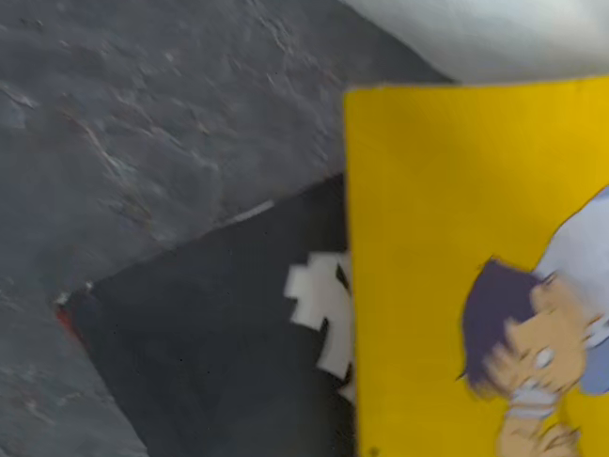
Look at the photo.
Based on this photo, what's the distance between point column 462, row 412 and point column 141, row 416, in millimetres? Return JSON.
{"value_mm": 85}
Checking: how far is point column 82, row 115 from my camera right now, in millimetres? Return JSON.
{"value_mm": 218}
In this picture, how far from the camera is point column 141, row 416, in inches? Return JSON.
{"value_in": 7.6}
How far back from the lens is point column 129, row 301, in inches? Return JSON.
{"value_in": 7.7}
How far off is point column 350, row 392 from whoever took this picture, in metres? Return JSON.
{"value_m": 0.203}
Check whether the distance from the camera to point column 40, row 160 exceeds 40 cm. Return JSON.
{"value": false}
